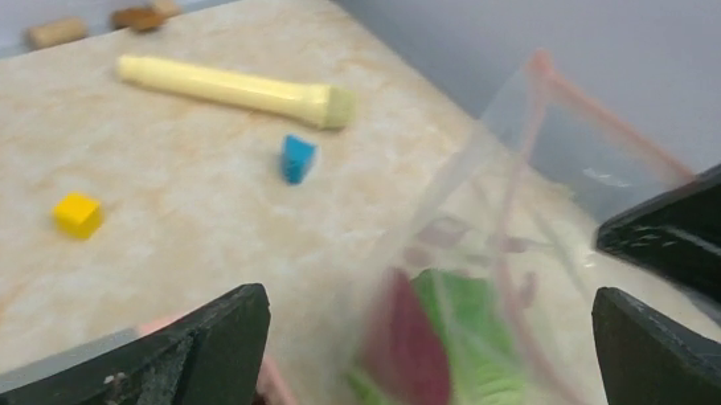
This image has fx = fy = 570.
Suppose the camera faces due south. Is the blue block @ (298, 155) on the west or east side of the yellow block @ (80, 208)?
west
If this photo were rotated 180 degrees, would the yellow block @ (80, 208) end up to the right or left of the blue block @ (298, 155)?
right
